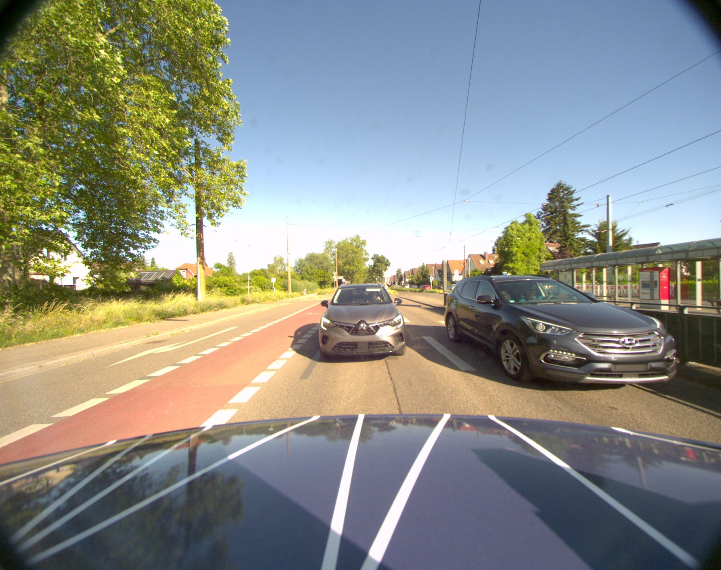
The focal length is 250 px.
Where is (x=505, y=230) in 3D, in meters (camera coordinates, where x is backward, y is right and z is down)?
(-40.90, 23.21, -9.22)

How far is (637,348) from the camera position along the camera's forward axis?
3.06 metres

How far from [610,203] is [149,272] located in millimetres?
53972

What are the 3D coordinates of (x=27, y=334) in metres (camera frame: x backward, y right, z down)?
(-6.93, -9.14, 1.26)

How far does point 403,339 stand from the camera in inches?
194

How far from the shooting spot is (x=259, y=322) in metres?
12.1

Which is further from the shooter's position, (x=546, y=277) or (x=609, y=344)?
(x=546, y=277)

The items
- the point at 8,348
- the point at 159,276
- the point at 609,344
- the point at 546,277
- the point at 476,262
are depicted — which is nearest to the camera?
the point at 609,344

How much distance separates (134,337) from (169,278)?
2868 centimetres

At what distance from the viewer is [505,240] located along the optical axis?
4068 centimetres

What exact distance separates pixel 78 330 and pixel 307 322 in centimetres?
743

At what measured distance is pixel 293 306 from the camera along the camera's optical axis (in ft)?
68.8

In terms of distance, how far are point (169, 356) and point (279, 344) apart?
2.68 metres

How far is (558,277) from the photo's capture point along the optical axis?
1845 centimetres

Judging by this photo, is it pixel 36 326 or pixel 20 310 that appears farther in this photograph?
pixel 20 310

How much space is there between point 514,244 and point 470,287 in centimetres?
4063

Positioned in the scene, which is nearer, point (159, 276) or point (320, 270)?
point (159, 276)

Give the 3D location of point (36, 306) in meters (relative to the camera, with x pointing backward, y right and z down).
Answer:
(-9.27, -11.93, 0.66)

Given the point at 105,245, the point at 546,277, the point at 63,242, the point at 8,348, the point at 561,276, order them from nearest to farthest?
the point at 8,348, the point at 63,242, the point at 105,245, the point at 561,276, the point at 546,277

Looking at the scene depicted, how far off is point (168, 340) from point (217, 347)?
2.74 meters

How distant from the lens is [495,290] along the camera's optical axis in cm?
486

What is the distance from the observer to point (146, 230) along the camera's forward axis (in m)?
12.4

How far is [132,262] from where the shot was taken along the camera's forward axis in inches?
502
